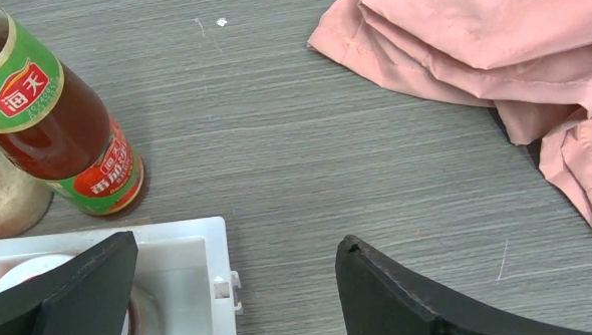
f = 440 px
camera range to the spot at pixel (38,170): 19cm
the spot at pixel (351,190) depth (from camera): 30cm
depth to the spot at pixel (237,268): 27cm
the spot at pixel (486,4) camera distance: 29cm
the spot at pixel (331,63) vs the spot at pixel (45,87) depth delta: 17cm
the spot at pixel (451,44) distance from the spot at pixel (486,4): 3cm
